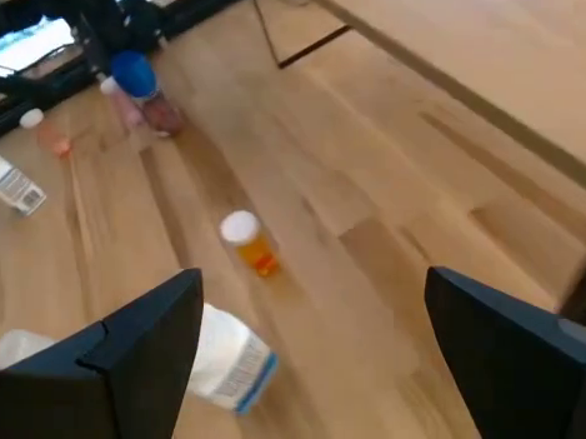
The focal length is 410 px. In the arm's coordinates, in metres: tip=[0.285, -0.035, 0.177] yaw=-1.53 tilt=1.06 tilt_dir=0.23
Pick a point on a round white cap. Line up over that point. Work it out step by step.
Round white cap: at (241, 224)
Going straight down, the gripper lands at: (393, 425)
Error right in the image: about -0.082 m
Error up in the image: about 0.126 m
Image right, in the arm's axes = (cos(yaw), sin(yaw)) = (cos(-1.53), sin(-1.53)) = (0.041, -0.999)
Image up, in the arm's axes = (-sin(yaw), cos(yaw)) = (0.999, 0.041)
Move = error right * image right + error up * image up = -0.082 * (0.041, -0.999) + 0.126 * (0.999, 0.041) = (0.123, 0.087) m
Target = tip + move = (0.285, -0.035) + (0.123, 0.087) = (0.408, 0.052) m
Distance to move = sqrt(0.123^2 + 0.087^2) = 0.151 m
Lined up to begin with (within 0.02 m)? 0.151 >= 0.02, so no
